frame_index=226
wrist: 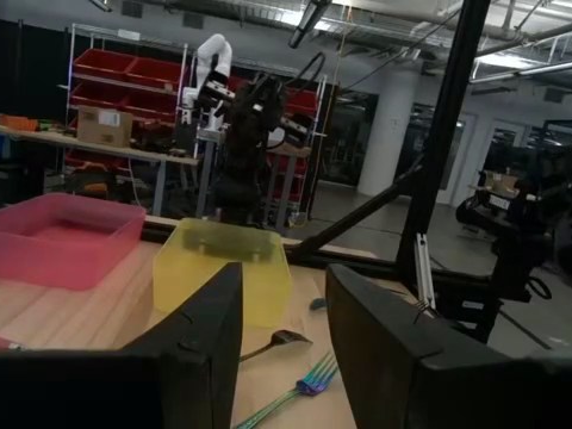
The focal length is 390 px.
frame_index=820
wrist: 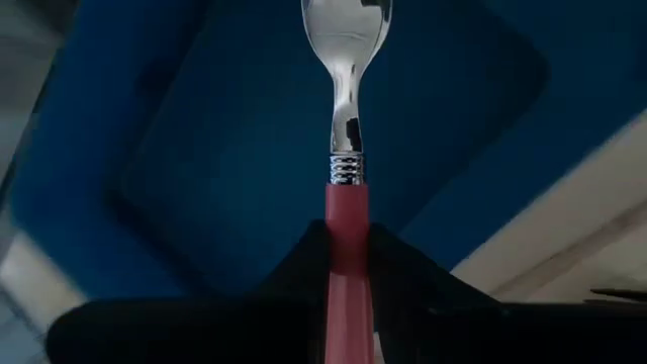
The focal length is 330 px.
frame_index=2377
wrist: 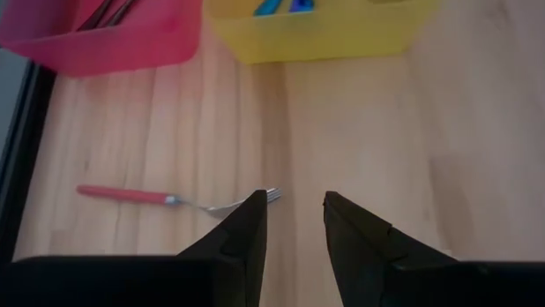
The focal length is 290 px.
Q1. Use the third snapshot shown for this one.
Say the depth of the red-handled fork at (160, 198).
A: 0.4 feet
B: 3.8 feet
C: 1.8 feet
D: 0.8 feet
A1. D

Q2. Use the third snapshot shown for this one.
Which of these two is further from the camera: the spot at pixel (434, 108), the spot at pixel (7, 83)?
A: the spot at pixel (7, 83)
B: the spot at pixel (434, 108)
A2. A

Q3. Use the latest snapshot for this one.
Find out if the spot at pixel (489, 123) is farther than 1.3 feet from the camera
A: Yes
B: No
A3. B

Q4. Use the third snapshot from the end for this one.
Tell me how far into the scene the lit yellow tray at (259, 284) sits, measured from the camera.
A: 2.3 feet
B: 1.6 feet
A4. B

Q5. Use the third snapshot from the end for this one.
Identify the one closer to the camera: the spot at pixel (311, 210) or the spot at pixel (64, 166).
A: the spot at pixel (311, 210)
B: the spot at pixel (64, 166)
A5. B

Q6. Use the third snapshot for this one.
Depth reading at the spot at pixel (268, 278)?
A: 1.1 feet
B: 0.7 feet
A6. B

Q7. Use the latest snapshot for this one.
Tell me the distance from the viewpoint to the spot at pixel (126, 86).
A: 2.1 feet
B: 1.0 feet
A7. B

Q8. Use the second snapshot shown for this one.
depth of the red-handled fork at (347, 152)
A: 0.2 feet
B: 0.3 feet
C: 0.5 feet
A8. B

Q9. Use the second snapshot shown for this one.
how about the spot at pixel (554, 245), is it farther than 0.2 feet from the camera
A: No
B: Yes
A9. B

